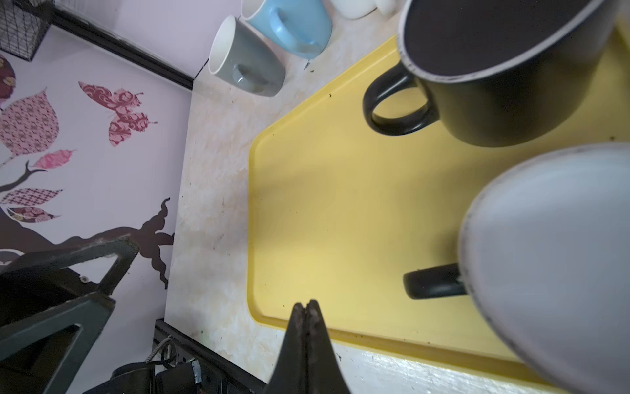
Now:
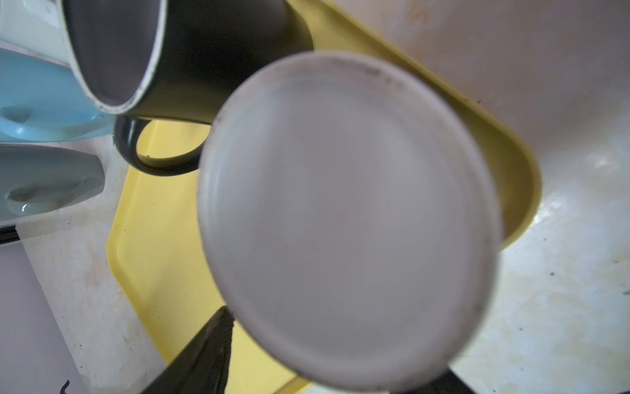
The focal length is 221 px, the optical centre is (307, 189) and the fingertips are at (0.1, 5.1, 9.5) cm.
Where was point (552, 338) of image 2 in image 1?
out of view
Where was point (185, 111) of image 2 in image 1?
[448, 101]
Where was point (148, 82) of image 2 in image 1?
[480, 77]
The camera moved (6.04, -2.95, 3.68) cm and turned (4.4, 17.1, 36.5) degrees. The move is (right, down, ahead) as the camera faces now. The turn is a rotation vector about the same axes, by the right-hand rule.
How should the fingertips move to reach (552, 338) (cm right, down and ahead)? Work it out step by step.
In image 1: out of view, so can't triangulate
Depth ≈ 11.1 cm
Right of the camera ≈ 12.4 cm
Down from the camera ≈ 7.0 cm
From the fingertips = (right, down, depth) - fingertips = (12.4, 7.0, 11.1) - (0.1, 5.1, 9.5) = (12.3, 1.9, 1.6) cm
Between the fingers? no
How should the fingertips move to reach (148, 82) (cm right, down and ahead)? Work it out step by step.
In image 1: (480, 77)
Lens distortion: small
With the camera's turn undone = (480, 77) rotated by (-4.4, -17.1, -36.5) degrees = (315, 59)
Parallax in x = 315 - 148 = 167 px
Pixels from centre = 315 - 307 = 8 px
Depth = (focal length * move right - pixels from centre * move ahead) / parallax = (221 * 6.04 - 8 * 3.68) / 167 = (1334.84 - 29.44) / 167 = 1305.4 / 167 = 7.8 cm
Right of the camera ≈ -5.6 cm
Down from the camera ≈ -3.5 cm
From the fingertips = (right, down, depth) - fingertips = (-5.6, -3.5, 7.8) - (0.1, 5.1, 9.5) = (-5.7, -8.6, -1.7) cm
Between the fingers? no
